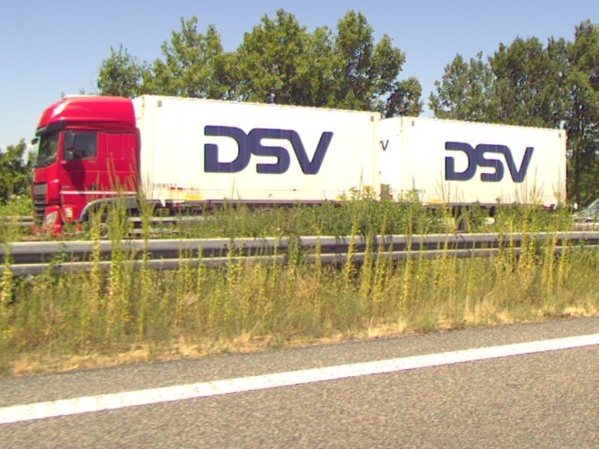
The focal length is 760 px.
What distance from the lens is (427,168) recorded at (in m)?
25.4

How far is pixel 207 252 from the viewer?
803cm

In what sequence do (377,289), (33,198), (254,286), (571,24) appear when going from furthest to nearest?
(571,24)
(33,198)
(377,289)
(254,286)

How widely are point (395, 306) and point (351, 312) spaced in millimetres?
738

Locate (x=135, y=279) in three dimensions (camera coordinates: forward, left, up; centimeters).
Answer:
(724, 157, -50)

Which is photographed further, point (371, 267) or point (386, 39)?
point (386, 39)

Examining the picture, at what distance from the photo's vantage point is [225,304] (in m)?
7.34

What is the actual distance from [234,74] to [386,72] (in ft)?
23.8

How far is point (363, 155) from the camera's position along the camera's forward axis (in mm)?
23661

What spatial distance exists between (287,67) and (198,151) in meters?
14.6

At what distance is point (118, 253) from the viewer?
6.92 meters

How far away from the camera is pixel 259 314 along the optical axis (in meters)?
7.60

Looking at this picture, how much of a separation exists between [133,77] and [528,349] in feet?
93.9

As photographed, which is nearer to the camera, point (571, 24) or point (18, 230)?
point (18, 230)

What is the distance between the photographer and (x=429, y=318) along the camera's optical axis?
775cm

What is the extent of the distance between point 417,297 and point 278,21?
28155 mm

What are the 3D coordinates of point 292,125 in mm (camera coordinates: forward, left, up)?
(22214, 200, 2827)

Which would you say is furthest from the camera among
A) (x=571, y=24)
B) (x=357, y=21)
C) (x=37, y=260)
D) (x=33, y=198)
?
(x=571, y=24)

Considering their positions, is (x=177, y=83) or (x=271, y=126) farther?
(x=177, y=83)

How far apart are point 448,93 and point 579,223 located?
2968 centimetres

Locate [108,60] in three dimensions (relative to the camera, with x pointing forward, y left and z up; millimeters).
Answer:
(32134, 8236, 6811)

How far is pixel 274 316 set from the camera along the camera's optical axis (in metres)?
7.47

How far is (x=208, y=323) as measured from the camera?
7048 mm
